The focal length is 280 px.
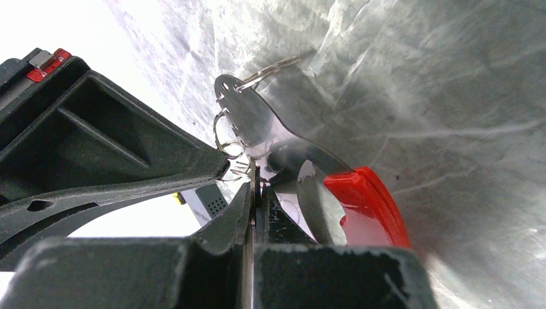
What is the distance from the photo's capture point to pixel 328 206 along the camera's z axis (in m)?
0.126

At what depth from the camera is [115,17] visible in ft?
1.029

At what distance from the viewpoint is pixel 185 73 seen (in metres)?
0.219

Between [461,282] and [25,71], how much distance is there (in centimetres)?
19.8

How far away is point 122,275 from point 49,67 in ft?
0.457

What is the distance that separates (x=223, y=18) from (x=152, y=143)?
0.070 metres

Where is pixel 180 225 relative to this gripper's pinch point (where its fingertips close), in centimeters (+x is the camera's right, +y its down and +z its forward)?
(-22.2, 15.5, 54.1)

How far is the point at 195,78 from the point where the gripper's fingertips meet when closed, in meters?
0.106

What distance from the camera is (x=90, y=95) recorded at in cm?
13.7

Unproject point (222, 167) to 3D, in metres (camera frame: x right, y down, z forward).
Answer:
(-0.024, 0.006, 0.137)

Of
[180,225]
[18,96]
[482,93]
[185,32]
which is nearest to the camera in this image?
[482,93]

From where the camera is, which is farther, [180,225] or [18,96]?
[180,225]

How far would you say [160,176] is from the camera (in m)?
0.131

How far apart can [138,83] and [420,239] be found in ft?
1.380

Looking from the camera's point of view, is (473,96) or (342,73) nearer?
(473,96)

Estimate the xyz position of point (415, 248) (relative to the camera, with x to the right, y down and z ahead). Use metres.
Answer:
(0.055, 0.036, 0.106)

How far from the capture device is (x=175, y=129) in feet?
0.457

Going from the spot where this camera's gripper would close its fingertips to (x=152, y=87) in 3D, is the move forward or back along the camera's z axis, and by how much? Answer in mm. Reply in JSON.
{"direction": "forward", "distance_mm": 195}

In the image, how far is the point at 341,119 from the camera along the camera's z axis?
10.3 centimetres

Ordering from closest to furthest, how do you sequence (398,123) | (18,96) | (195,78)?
(398,123) → (18,96) → (195,78)

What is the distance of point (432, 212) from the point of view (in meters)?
0.091

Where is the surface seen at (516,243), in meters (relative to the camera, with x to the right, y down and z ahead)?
(0.065, 0.023, 0.073)

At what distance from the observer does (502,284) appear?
0.274 feet

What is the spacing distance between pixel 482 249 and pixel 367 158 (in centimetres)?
4.4

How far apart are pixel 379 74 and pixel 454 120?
0.024 metres

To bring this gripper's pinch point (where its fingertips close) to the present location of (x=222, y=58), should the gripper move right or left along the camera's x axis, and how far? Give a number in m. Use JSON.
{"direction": "left", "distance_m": 0.022}

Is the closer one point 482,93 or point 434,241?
point 482,93
